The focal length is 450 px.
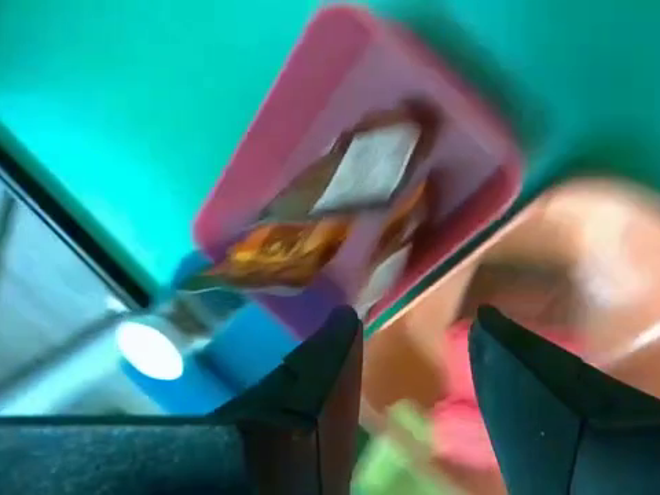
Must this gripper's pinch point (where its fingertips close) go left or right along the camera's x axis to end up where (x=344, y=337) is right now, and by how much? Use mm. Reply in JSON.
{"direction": "left", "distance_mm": 18}

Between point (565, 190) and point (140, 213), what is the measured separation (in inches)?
13.74

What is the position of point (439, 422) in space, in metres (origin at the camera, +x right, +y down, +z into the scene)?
(0.062, 0.099, 0.246)

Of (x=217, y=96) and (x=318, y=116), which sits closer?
(x=318, y=116)

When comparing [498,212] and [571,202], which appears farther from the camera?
[571,202]

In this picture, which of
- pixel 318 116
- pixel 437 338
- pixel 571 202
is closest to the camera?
pixel 571 202

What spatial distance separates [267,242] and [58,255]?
6.697ft

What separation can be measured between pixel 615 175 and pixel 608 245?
41 mm

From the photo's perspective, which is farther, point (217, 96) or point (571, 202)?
point (217, 96)

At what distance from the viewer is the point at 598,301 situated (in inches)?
10.19

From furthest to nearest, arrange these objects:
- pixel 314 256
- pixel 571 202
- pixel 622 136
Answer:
1. pixel 571 202
2. pixel 622 136
3. pixel 314 256

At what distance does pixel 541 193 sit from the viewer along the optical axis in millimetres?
250

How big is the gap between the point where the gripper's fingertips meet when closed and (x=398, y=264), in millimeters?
131

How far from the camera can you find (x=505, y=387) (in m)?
0.078

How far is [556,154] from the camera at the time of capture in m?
0.238

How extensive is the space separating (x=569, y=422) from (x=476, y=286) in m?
0.243

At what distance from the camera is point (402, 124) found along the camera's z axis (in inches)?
8.78

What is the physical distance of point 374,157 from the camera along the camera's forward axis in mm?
209

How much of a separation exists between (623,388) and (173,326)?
0.917 ft

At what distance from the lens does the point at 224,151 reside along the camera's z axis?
343 millimetres

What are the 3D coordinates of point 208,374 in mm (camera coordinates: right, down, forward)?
(-118, 125, 448)

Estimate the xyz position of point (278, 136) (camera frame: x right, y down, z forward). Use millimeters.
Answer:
(-30, -66, 271)

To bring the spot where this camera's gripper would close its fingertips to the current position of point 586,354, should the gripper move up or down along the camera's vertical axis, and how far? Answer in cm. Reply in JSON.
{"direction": "down", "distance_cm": 5.0}

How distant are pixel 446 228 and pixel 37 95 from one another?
1.214 feet

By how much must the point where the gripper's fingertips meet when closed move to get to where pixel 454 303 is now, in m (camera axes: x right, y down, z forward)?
(0.067, 0.019, 0.197)

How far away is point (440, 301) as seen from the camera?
0.308 m

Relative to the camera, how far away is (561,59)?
219 mm
